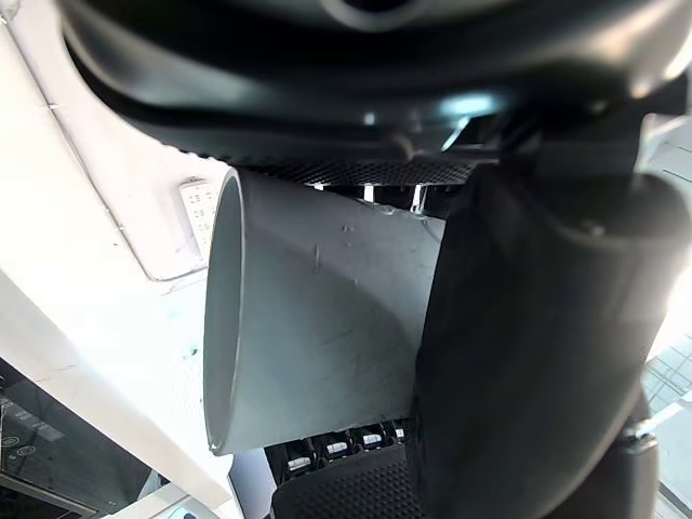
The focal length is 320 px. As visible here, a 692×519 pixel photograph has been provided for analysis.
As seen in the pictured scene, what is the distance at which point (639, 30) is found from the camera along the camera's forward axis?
0.124ft

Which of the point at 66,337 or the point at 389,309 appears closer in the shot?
the point at 389,309

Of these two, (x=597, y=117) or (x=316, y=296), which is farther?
(x=316, y=296)

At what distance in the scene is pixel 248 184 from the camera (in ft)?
0.25

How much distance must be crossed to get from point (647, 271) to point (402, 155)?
0.04m

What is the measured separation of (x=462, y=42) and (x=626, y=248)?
0.04m

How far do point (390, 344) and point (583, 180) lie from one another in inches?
2.13

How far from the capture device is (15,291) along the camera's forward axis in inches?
7.94

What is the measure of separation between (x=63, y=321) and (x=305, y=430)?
267 mm

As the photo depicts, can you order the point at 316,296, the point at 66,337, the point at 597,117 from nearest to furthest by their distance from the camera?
the point at 597,117, the point at 316,296, the point at 66,337

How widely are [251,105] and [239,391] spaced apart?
61mm

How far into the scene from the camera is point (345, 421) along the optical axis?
85 millimetres

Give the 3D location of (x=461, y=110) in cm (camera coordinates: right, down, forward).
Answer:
(1.5, -2.5, 4.8)

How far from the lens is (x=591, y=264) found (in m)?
0.05

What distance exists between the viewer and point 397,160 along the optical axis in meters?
0.06

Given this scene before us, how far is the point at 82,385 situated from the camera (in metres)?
0.27

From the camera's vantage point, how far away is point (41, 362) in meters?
0.24

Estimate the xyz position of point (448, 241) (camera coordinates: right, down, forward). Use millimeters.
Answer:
(16, -6, 61)

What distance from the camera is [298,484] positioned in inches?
5.47

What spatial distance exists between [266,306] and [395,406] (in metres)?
0.04

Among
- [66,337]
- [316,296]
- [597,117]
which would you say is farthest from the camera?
[66,337]

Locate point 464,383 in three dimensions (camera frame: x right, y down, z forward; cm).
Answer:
(1.9, 2.0, 6.0)

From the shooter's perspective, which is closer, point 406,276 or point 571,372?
point 571,372
